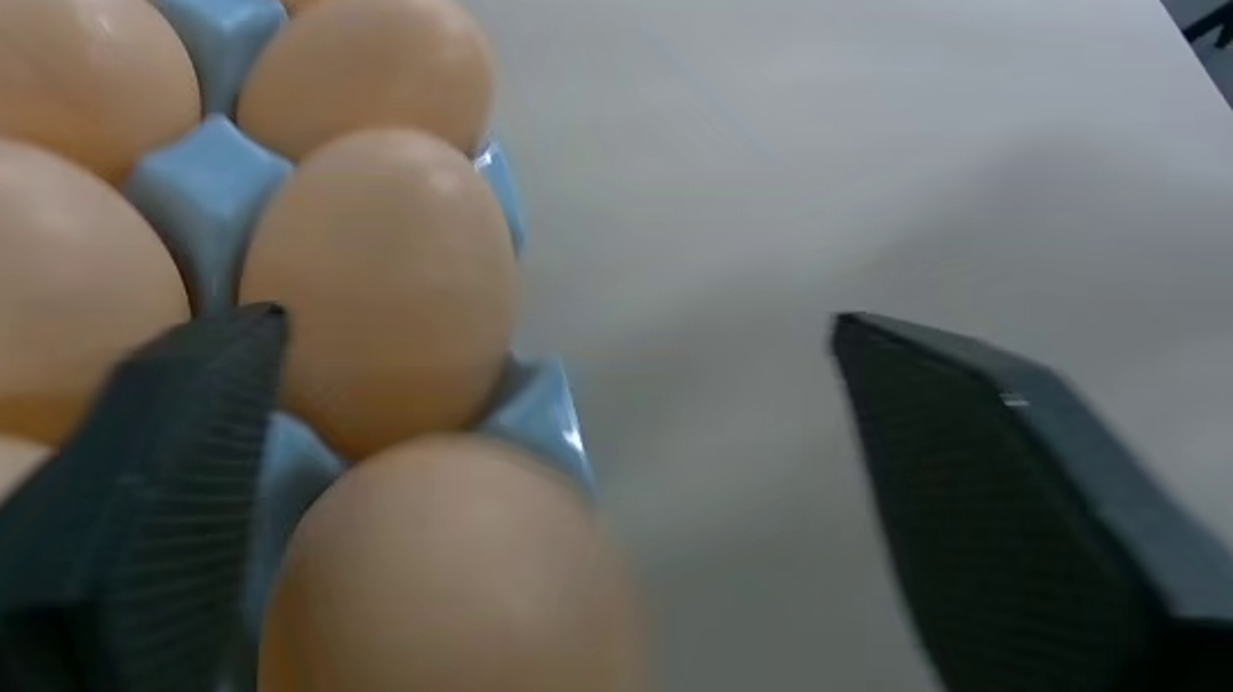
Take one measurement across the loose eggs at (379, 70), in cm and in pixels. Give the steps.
Actual size ≈ 4.0 cm
Edge pixels: (249, 75), (492, 66)
Size in pixels = sqrt((492 - 249)^2 + (75 - 66)^2) = 243 px
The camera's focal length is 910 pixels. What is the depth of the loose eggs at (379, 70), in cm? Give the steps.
Depth = focal length * actual size / size in pixels = 910 * 4.0 / 243 = 15.0 cm
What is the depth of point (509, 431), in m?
0.117
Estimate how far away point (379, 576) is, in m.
0.087
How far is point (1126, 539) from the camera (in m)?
0.060
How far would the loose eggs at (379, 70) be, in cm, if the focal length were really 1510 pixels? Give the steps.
Depth = focal length * actual size / size in pixels = 1510 * 4.0 / 243 = 24.9 cm
